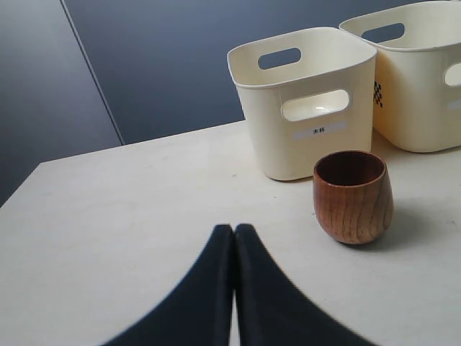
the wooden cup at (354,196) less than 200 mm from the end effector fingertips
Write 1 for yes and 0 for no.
0
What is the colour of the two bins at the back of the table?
The two bins are cream-coloured.
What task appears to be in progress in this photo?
Apparently tabletop object handling
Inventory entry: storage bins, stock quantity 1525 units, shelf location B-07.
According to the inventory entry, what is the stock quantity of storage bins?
The stock quantity of storage bins is 1525 units.
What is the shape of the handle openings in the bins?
Elongated with rounded ends
